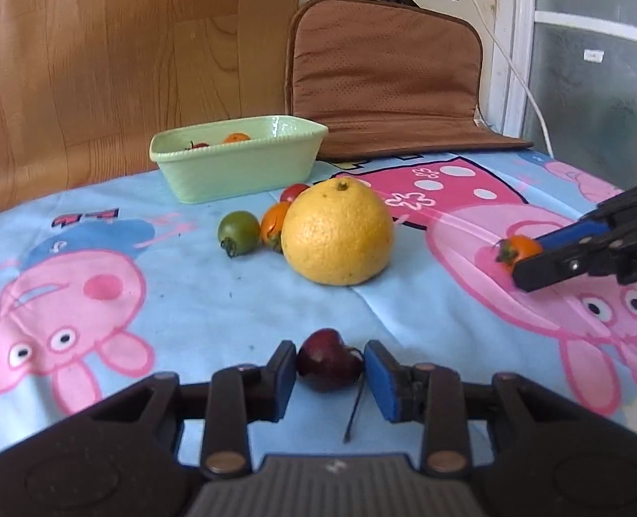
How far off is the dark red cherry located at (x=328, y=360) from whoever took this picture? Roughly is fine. That's 6 in.
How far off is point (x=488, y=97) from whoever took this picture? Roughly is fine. That's 26 in.
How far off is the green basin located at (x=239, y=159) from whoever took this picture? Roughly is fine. That's 13 in.
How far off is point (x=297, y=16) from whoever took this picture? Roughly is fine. That's 18 in.
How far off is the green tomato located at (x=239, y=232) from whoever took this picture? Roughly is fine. That's 10 in.
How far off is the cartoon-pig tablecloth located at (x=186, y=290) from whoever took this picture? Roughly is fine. That's 9 in.
